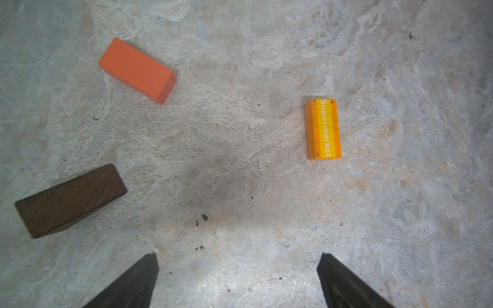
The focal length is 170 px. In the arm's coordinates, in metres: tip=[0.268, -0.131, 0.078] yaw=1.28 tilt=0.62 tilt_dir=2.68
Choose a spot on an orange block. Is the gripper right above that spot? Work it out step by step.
Orange block: at (137, 71)
Where the gripper would land: (227, 231)
Error right in the image ≈ -0.085 m
Error up in the image ≈ 0.140 m
Image right, in the arm's axes = (cos(yaw), sin(yaw)) = (cos(1.28), sin(1.28)) = (0.287, 0.958)
Image up, in the arm's axes = (-sin(yaw), cos(yaw)) = (-0.958, 0.287)
Move = error right × image right + error up × image up = -0.085 × (0.287, 0.958) + 0.140 × (-0.958, 0.287) = (-0.159, -0.041) m
Goal = tip + move = (0.268, -0.131) + (-0.159, -0.041) = (0.109, -0.172) m
Distance to move = √((-0.159)² + (-0.041)²) = 0.164 m
Lined up (within 0.02 m)? 0.164 ≥ 0.02, so no
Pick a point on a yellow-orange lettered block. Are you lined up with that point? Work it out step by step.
Yellow-orange lettered block: at (323, 129)
Where the gripper would land: (227, 231)
Error right in the image ≈ 0.095 m
Error up in the image ≈ 0.094 m
Image right, in the arm's axes = (cos(yaw), sin(yaw)) = (cos(1.28), sin(1.28)) = (0.287, 0.958)
Image up, in the arm's axes = (-sin(yaw), cos(yaw)) = (-0.958, 0.287)
Move = error right × image right + error up × image up = 0.095 × (0.287, 0.958) + 0.094 × (-0.958, 0.287) = (-0.063, 0.118) m
Goal = tip + move = (0.268, -0.131) + (-0.063, 0.118) = (0.205, -0.013) m
Distance to move = √((-0.063)² + 0.118²) = 0.134 m
Lined up (within 0.02 m)? 0.134 ≥ 0.02, so no
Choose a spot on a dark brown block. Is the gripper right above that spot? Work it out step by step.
Dark brown block: at (71, 199)
Where the gripper would land: (227, 231)
Error right in the image ≈ -0.129 m
Error up in the image ≈ 0.031 m
Image right, in the arm's axes = (cos(yaw), sin(yaw)) = (cos(1.28), sin(1.28)) = (0.287, 0.958)
Image up, in the arm's axes = (-sin(yaw), cos(yaw)) = (-0.958, 0.287)
Move = error right × image right + error up × image up = -0.129 × (0.287, 0.958) + 0.031 × (-0.958, 0.287) = (-0.067, -0.115) m
Goal = tip + move = (0.268, -0.131) + (-0.067, -0.115) = (0.201, -0.246) m
Distance to move = √((-0.067)² + (-0.115)²) = 0.133 m
Lined up (within 0.02 m)? 0.133 ≥ 0.02, so no
